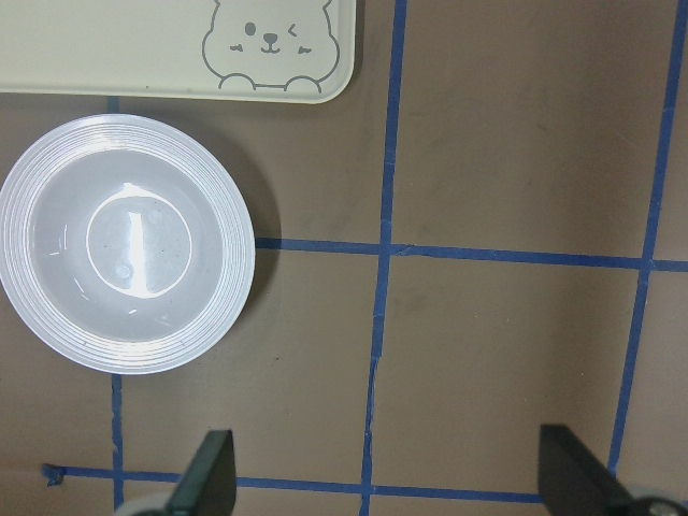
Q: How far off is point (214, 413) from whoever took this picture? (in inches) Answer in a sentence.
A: It's 18.9 inches away.
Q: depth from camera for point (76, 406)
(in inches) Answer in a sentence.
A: It's 18.9 inches away.
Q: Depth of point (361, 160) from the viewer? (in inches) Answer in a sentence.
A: The depth is 17.2 inches.
